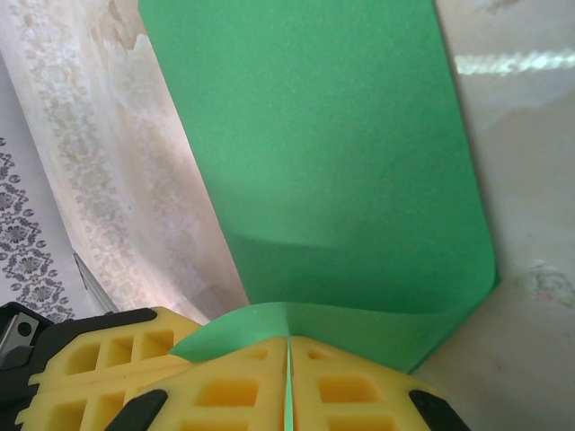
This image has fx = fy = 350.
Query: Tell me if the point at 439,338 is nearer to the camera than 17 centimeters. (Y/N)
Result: Y
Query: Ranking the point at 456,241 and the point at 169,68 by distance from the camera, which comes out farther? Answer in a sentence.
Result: That's the point at 169,68.
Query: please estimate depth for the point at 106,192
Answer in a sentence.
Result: I'd say 26.3 centimeters.
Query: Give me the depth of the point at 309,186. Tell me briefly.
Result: Somewhere near 8.9 centimeters.
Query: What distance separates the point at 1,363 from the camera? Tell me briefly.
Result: 11.2 centimeters from the camera.
